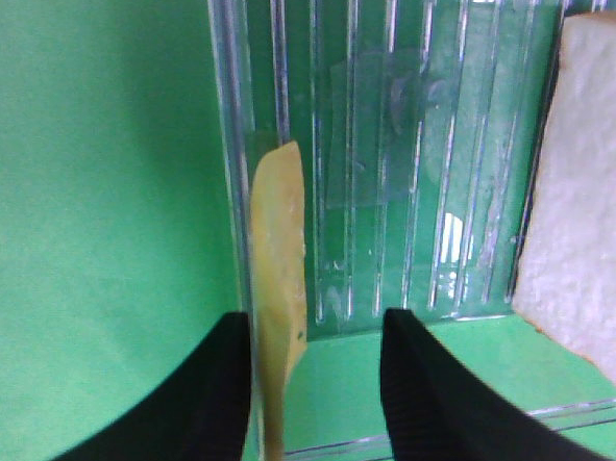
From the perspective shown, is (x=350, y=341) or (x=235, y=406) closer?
(x=235, y=406)

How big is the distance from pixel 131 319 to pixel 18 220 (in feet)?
0.162

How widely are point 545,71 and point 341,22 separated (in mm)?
69

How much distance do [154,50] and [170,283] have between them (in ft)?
0.252

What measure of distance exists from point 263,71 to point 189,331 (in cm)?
9.6

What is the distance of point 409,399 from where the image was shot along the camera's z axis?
9.6 cm

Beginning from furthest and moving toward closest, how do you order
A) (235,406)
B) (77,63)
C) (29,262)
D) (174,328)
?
(174,328) > (29,262) > (77,63) > (235,406)

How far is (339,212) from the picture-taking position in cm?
17.5

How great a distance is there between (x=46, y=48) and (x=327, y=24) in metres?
0.077

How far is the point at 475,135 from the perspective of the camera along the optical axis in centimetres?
17.0

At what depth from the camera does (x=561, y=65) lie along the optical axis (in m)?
0.156

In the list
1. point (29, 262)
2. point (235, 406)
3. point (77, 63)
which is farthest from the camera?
point (29, 262)

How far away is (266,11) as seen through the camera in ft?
0.465

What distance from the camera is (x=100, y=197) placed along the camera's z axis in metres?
0.159

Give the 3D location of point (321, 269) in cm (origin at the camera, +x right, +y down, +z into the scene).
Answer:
(0.5, 1.4, 18.5)

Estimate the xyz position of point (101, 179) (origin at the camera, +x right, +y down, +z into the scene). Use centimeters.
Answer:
(-6.2, -1.6, 15.7)

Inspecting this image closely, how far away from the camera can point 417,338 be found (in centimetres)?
10.1

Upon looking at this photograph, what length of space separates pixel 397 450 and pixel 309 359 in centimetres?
9.9

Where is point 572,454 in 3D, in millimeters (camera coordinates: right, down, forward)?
(33, 28, 66)

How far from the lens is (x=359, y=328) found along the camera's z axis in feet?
0.658

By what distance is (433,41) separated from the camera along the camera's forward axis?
153 millimetres

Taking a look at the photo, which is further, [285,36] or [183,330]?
[183,330]

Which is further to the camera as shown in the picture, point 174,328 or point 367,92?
point 174,328
